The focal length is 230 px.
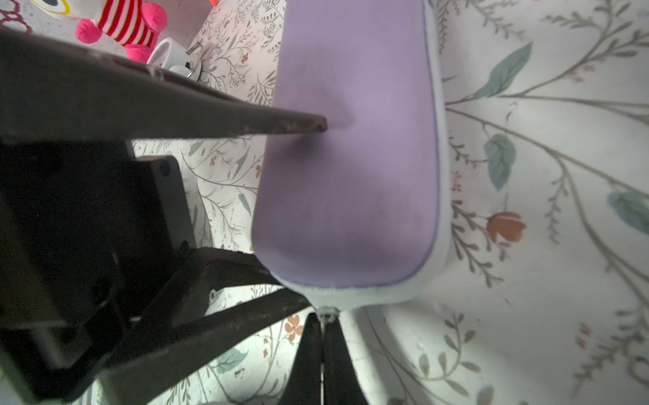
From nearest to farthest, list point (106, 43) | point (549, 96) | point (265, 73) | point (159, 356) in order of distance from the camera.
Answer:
point (159, 356)
point (549, 96)
point (265, 73)
point (106, 43)

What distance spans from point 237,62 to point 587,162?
0.322m

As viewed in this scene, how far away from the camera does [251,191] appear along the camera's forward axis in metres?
0.188

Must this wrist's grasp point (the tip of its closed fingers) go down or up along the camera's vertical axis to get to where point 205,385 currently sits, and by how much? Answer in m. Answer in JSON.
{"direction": "down", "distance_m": 0.068}

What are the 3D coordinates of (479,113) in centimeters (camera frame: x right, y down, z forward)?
(7.3, -3.7, 10.5)

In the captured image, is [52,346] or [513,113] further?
[513,113]

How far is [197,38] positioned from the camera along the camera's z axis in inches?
16.95

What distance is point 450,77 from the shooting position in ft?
0.388

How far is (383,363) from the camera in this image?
9.7 cm

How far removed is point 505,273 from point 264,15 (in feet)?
1.118

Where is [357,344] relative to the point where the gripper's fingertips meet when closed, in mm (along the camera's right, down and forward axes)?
(16, 13, 10)

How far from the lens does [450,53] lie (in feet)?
0.401

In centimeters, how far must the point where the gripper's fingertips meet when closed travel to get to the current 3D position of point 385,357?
3.0

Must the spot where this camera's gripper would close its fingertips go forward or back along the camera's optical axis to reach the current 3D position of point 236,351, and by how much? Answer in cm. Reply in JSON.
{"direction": "forward", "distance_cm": 5.2}

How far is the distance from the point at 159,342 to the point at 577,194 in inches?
5.89

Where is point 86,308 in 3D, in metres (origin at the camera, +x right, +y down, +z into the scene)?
(-0.069, 0.031, 0.067)

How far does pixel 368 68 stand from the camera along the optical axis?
0.093 metres

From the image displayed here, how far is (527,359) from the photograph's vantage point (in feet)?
0.243

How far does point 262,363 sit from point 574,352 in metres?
0.137

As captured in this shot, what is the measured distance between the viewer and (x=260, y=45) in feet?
0.861

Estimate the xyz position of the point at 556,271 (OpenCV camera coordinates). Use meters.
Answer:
(0.079, 0.023, 0.076)

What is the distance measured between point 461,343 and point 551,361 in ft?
0.079

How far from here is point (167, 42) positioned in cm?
33.7

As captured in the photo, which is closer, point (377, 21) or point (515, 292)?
point (515, 292)

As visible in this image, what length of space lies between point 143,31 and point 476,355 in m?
0.599

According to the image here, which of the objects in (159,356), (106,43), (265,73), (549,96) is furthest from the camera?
(106,43)

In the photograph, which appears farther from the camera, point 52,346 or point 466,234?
point 466,234
